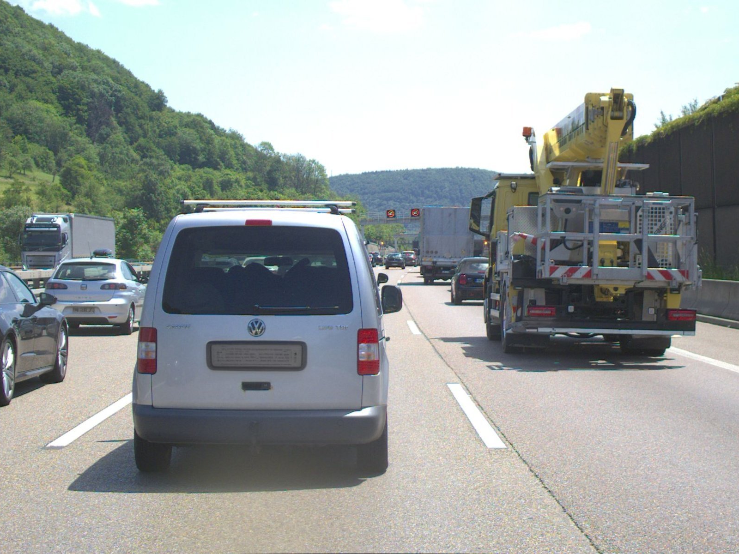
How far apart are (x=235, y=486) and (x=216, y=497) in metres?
0.39

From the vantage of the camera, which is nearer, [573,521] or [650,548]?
[650,548]

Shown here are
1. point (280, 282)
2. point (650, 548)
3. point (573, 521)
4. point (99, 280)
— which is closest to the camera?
point (650, 548)

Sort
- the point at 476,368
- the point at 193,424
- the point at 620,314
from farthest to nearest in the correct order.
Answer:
1. the point at 620,314
2. the point at 476,368
3. the point at 193,424

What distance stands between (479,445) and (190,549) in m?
4.68

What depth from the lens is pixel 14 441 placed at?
41.8 ft

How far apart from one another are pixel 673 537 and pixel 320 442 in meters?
2.38

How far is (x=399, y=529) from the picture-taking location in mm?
8736

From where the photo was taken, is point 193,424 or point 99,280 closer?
point 193,424

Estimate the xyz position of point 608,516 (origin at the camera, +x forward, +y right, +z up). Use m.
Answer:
(9.19, 1.38, -1.38)

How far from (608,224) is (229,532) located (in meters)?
13.7

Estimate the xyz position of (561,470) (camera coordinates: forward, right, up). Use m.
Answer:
(11.23, 1.36, -1.36)

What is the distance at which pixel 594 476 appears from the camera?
10840mm

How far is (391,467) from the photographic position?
34.0 feet

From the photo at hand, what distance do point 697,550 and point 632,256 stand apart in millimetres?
13645

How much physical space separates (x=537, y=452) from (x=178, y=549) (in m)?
4.57

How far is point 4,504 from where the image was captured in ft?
31.3

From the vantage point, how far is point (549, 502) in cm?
974

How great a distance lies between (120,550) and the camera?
8.12 metres

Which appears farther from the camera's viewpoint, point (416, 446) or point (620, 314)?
point (620, 314)

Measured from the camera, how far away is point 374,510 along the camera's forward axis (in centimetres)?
963

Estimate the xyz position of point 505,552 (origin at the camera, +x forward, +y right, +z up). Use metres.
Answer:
(8.10, 0.69, -1.40)

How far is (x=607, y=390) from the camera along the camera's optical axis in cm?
1773
